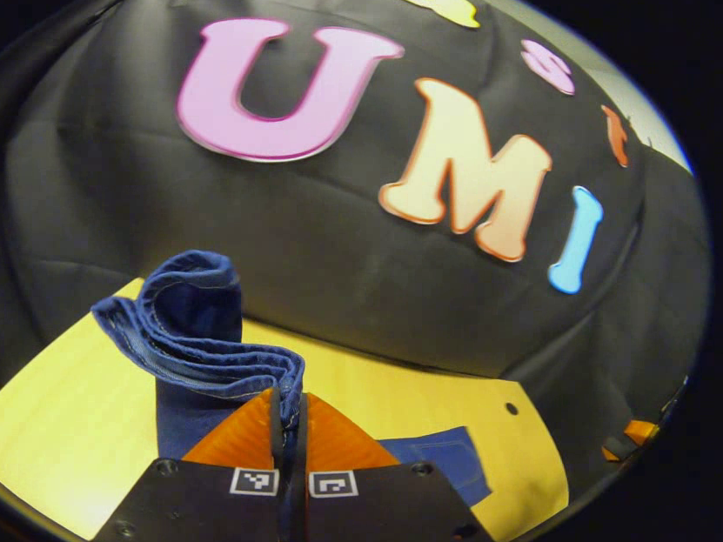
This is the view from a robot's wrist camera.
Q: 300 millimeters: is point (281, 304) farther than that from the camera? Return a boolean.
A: True
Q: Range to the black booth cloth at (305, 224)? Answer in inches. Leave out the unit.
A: 16.1
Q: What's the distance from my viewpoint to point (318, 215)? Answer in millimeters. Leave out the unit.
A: 403
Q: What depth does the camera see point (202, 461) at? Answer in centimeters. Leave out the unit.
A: 5.9
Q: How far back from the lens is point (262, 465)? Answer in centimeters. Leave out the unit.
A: 6.5
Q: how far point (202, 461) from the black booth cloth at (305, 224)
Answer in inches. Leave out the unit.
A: 15.1
